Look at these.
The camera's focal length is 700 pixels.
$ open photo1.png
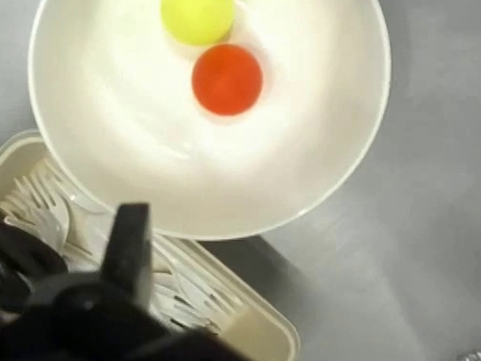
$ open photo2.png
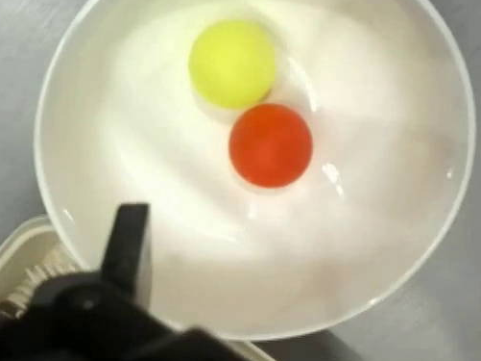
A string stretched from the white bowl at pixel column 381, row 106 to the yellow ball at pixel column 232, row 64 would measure 7.3cm.
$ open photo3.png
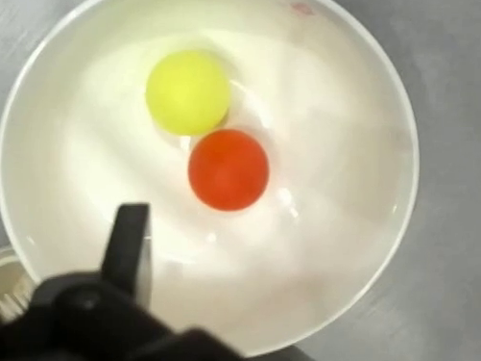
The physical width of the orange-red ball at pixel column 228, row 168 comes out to 3.8cm.
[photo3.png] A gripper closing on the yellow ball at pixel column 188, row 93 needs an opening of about 3.9cm.
